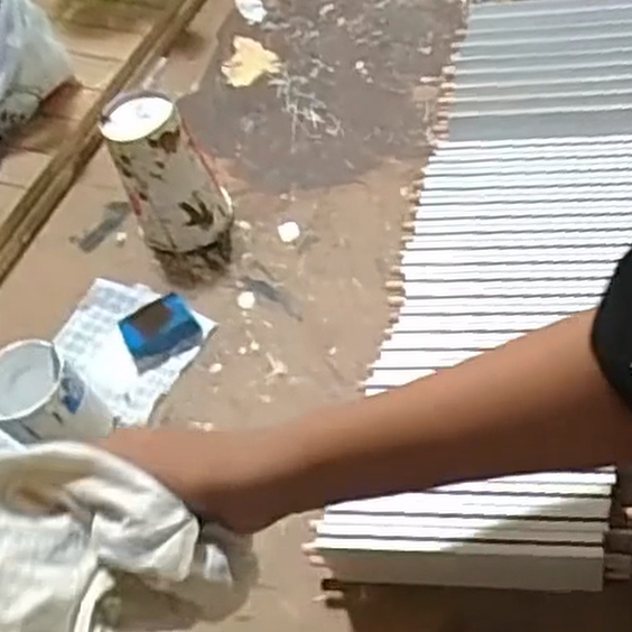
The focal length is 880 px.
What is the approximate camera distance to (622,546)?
0.527m

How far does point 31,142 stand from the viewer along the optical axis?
88.6cm

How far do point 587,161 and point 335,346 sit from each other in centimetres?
25.2

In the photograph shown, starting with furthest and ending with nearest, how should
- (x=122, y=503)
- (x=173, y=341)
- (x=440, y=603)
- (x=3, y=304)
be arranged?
(x=3, y=304) > (x=173, y=341) > (x=440, y=603) > (x=122, y=503)

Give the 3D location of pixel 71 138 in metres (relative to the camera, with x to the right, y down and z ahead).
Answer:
(-0.230, -0.171, 0.895)

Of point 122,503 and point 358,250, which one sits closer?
point 122,503

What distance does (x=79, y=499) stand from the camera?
45.0cm

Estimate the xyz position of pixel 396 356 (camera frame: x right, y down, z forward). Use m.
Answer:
(0.058, 0.029, 0.620)

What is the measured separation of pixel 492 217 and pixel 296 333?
189 millimetres

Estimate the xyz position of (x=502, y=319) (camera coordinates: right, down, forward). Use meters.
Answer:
(0.134, 0.003, 0.613)

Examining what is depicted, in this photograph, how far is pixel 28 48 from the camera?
87.1 cm

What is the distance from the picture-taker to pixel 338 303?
2.438 ft

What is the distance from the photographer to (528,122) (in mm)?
725

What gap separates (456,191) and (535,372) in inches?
11.58

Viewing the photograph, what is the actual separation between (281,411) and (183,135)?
0.247 m

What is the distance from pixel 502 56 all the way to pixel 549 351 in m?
0.444

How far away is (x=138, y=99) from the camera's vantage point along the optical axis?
2.475ft

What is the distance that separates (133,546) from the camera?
16.59 inches

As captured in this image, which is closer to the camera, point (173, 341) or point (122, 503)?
point (122, 503)

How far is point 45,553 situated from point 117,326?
35.4cm

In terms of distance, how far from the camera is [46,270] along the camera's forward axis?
847 millimetres

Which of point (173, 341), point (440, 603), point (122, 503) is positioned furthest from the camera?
point (173, 341)
